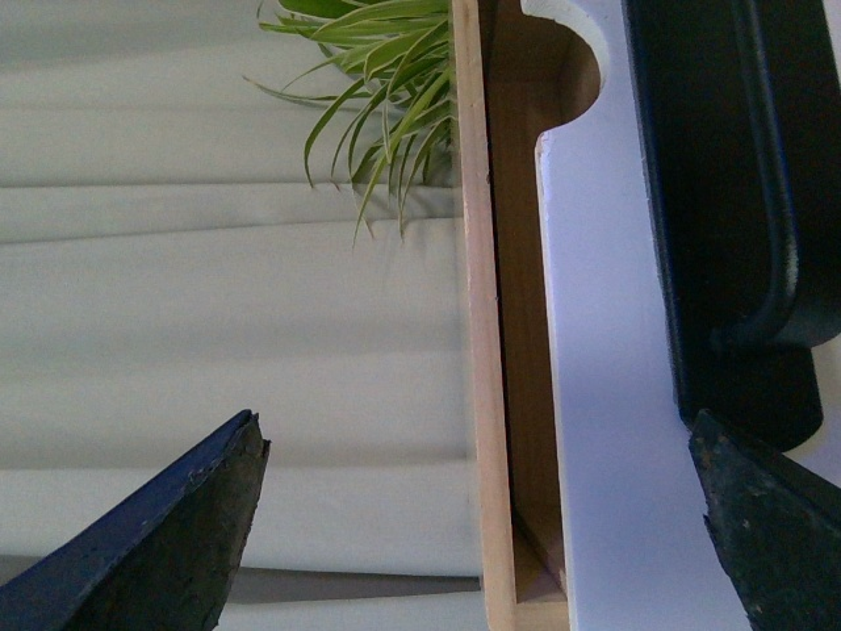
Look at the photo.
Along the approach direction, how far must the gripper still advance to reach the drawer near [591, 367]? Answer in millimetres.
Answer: 20mm
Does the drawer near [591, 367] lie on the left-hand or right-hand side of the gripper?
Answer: Right
